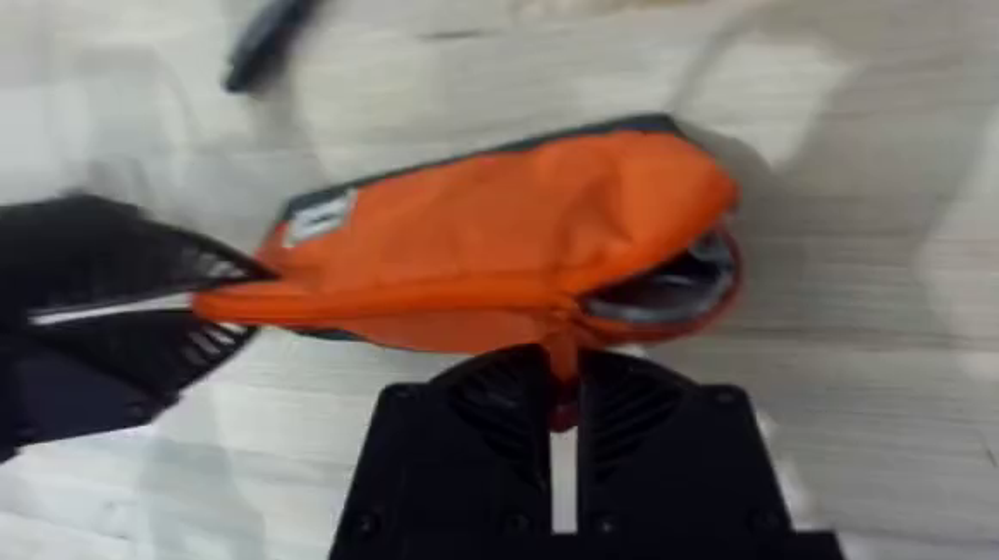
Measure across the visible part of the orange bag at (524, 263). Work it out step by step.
Physical size: about 16.6 cm
Endpoints: (269, 324), (721, 217)
Apparent size = sqrt((721 - 269)^2 + (324 - 217)^2) = 464 px
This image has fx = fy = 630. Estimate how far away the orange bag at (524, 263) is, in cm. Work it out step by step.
Depth = focal length * physical size / apparent size = 630 * 16.6 / 464 = 22.5 cm
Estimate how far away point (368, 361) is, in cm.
34.5
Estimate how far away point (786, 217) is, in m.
0.256
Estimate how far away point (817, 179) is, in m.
0.248
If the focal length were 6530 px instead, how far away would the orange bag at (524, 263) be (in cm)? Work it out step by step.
Depth = focal length * physical size / apparent size = 6530 * 16.6 / 464 = 233.6 cm
